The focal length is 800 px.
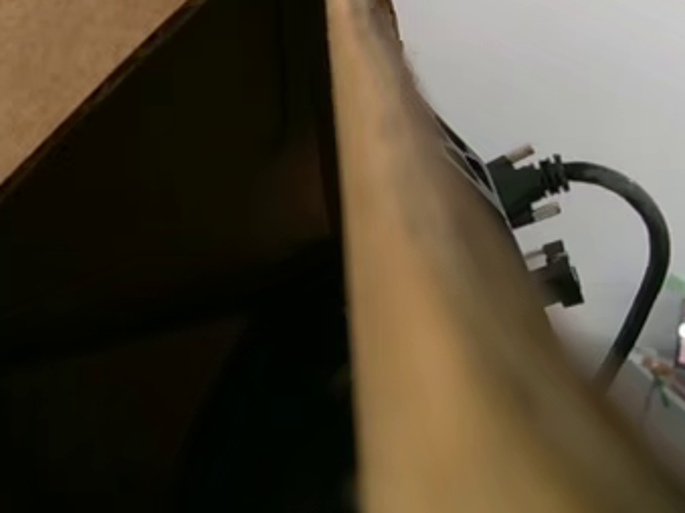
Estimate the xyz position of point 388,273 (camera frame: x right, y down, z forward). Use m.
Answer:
(0.004, 0.001, 0.064)

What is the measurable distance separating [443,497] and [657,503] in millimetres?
13

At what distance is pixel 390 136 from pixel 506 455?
2.9 cm

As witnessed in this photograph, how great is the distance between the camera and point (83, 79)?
2.29 inches

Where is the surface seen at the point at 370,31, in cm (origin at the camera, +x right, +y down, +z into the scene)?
(0.3, -2.1, 7.3)

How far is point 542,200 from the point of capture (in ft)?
0.642

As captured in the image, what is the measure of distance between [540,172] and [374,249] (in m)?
0.122

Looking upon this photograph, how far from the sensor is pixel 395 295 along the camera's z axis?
0.207 feet

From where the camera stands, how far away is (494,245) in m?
0.070

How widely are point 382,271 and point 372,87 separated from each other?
0.057 ft

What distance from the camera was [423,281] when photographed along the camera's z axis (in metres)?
0.062

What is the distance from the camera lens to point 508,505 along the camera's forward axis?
50 millimetres

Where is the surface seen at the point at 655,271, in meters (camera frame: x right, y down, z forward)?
(0.079, 0.003, 0.208)

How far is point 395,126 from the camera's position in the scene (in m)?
0.069

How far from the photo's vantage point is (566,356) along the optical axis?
64mm

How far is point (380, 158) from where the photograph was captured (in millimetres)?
68
